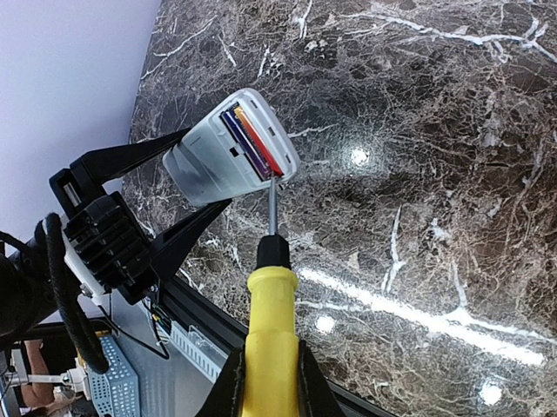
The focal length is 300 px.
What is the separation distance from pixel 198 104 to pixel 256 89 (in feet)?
0.41

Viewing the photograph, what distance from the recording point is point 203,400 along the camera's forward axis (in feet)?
1.33

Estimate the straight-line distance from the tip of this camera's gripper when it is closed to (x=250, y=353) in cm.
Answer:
1.5

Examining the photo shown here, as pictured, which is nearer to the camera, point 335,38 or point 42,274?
point 42,274

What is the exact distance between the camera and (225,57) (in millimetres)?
380

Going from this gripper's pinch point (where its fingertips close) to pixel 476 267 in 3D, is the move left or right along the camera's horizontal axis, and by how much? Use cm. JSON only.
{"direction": "right", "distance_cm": 15.0}

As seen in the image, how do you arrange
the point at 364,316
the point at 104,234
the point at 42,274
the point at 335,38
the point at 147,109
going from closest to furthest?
1. the point at 104,234
2. the point at 42,274
3. the point at 364,316
4. the point at 335,38
5. the point at 147,109

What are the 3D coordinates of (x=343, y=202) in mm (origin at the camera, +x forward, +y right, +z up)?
(259, 65, 6)

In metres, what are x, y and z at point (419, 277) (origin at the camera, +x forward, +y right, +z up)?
(0.210, 0.116, -0.054)

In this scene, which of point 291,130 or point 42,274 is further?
point 291,130

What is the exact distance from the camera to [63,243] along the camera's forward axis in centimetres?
9.7

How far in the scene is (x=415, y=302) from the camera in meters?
0.21

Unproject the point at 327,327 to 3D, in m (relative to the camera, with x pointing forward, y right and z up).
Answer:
(0.265, 0.054, -0.112)

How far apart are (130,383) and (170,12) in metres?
0.86

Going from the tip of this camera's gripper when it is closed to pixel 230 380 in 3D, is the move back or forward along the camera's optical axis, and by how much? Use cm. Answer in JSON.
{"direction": "back", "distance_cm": 2.6}

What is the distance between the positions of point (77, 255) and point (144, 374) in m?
0.62

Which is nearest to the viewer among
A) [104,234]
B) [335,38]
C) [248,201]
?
[104,234]

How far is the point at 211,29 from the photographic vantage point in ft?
1.35

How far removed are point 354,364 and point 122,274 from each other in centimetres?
22.5

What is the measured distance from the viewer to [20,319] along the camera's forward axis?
0.456 ft

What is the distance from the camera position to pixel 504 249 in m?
0.17

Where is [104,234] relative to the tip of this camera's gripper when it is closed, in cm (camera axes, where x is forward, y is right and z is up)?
(0.6, -6.3, 4.2)

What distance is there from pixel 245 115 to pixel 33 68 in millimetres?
648

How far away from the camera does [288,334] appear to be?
0.09m

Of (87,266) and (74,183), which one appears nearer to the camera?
(87,266)

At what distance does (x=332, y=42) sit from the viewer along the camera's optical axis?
265 millimetres

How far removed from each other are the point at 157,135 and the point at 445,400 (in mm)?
566
